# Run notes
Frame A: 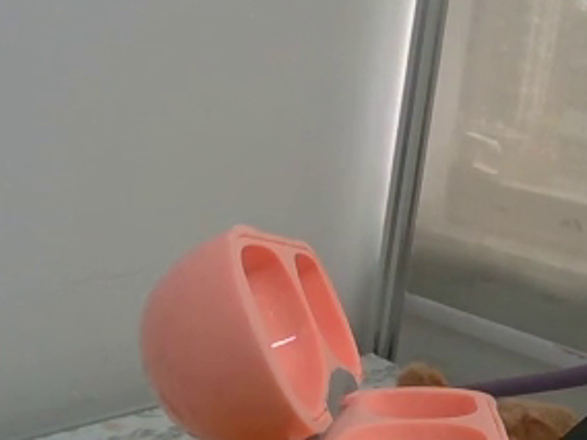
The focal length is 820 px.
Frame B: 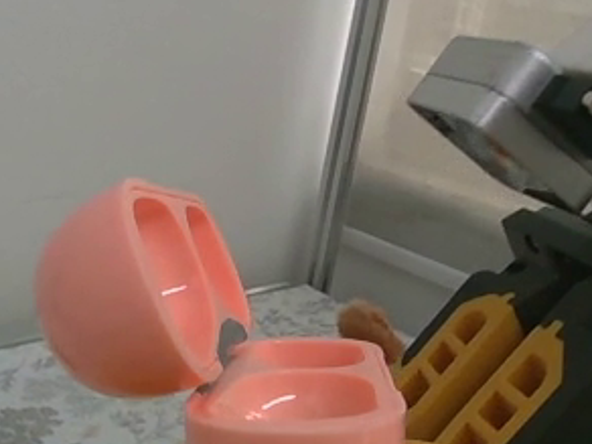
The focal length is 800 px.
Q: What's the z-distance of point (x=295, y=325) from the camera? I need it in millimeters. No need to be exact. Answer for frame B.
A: 933 millimeters
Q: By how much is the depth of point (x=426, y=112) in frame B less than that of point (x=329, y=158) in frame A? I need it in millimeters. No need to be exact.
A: 819 millimeters
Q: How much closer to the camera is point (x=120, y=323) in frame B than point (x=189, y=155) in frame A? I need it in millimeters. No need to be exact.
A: 810 millimeters
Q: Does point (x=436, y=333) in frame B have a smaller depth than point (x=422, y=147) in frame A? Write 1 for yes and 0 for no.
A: 1
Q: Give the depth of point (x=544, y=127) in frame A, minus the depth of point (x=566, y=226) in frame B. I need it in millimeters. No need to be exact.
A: 751 millimeters
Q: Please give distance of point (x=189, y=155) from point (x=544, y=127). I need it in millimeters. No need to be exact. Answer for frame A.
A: 433 millimeters
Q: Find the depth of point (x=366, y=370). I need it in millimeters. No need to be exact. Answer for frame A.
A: 1005 millimeters
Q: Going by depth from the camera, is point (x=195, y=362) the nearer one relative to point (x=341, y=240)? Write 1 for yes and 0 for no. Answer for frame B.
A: 1
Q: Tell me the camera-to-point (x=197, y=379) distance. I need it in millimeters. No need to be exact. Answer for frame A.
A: 74 millimeters
